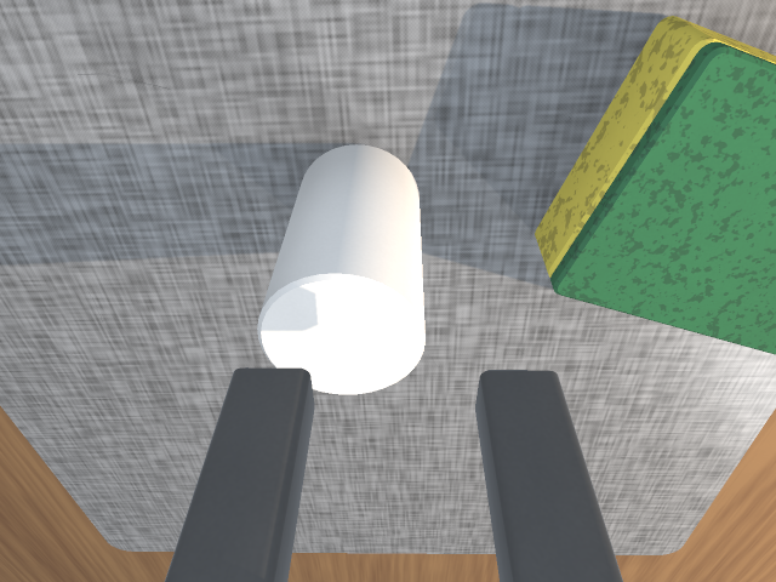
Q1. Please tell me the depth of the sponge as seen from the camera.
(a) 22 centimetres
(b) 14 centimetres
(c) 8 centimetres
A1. (b)

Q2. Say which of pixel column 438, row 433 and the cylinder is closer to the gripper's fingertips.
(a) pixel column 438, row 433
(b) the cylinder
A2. (b)

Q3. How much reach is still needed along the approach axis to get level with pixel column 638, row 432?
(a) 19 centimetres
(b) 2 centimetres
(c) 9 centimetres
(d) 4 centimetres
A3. (c)

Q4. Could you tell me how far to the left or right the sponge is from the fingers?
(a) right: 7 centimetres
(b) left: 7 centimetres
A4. (a)

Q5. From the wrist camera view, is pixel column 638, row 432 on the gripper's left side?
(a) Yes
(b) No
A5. (b)

